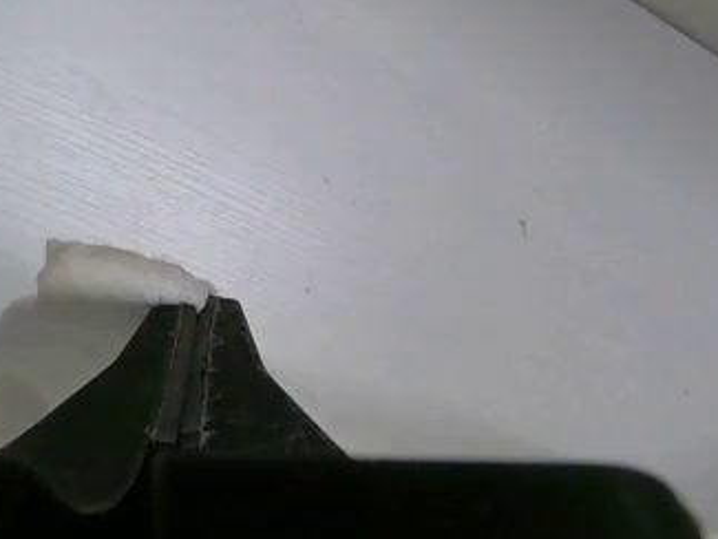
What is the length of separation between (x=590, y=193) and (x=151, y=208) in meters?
0.268

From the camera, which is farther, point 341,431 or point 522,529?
point 341,431

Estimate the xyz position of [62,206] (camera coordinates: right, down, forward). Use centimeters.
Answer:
(-14.4, -3.1, 40.7)

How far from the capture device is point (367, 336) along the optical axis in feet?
1.556

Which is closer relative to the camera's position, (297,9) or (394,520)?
(394,520)

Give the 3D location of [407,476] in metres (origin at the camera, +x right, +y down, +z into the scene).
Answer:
(0.002, 0.008, 0.035)

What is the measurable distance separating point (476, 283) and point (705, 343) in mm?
167

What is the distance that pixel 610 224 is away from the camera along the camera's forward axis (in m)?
0.547

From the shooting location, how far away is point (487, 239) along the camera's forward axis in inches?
20.05

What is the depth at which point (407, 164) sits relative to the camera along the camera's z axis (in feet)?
1.605

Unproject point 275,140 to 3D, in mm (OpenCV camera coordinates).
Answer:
(-45, -69, 456)

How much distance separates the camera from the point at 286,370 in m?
0.454

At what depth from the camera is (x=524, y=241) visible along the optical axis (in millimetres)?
520

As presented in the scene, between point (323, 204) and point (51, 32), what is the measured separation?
0.166 meters

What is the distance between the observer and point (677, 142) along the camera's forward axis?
1.874 ft

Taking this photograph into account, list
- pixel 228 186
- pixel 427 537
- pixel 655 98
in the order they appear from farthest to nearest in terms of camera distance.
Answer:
pixel 655 98 > pixel 228 186 > pixel 427 537

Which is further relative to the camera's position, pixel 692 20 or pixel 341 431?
pixel 692 20

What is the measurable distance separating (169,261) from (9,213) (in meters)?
0.082

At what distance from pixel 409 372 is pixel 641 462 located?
0.164 metres

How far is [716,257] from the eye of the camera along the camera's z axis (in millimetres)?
580

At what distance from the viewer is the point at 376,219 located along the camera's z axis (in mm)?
479

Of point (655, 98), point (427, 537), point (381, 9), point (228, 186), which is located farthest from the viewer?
point (655, 98)

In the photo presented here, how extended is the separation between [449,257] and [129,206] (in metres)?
0.182
